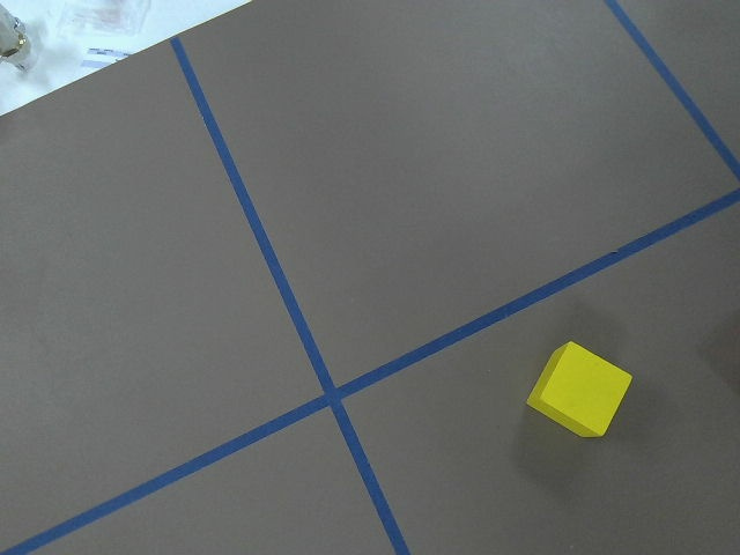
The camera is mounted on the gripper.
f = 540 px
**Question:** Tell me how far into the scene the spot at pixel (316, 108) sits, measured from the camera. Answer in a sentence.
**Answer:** The distance between the camera and the spot at pixel (316, 108) comes out to 517 millimetres.

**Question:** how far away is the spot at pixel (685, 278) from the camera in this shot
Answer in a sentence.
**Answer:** The spot at pixel (685, 278) sits 450 millimetres from the camera.

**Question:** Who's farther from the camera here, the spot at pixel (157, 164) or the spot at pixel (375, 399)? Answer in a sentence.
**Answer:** Comparing the spot at pixel (157, 164) with the spot at pixel (375, 399), the object at greater depth is the spot at pixel (157, 164).

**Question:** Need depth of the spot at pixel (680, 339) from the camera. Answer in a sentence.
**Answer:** Relative to the camera, the spot at pixel (680, 339) sits at a depth of 438 millimetres.

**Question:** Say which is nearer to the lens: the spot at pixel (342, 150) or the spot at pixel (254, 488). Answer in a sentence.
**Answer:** For the spot at pixel (342, 150) versus the spot at pixel (254, 488), closer to the camera is the spot at pixel (254, 488).

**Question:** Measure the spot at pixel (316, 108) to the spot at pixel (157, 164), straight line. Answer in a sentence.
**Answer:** The segment joining the spot at pixel (316, 108) and the spot at pixel (157, 164) has a length of 161 millimetres.

